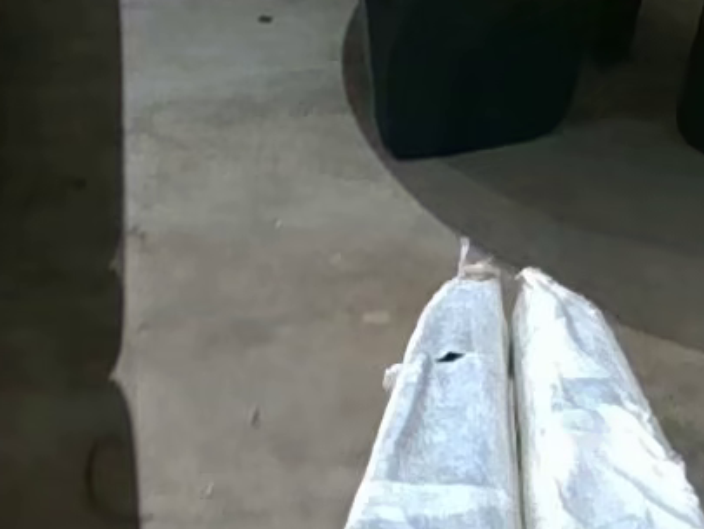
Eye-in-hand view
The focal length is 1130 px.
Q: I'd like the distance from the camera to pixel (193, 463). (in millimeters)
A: 952 millimetres
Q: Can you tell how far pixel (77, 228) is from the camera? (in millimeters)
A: 1183 millimetres
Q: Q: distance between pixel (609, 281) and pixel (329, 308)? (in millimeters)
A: 291 millimetres
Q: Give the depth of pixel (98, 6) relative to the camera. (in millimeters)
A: 1546 millimetres
